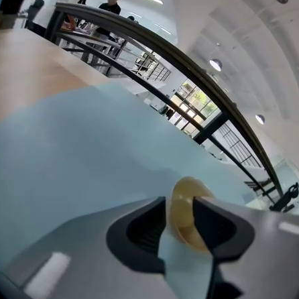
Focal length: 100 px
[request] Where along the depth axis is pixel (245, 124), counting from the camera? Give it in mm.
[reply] 432 mm, roughly.
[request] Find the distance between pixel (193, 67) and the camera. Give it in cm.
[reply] I'd say 37.9 cm.
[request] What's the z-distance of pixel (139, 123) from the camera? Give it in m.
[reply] 0.319 m, roughly.
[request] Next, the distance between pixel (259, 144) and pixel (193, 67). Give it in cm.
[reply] ~70.7 cm
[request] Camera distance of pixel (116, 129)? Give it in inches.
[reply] Somewhere near 10.0 in.
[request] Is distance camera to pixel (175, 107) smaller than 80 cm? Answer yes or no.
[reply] Yes.
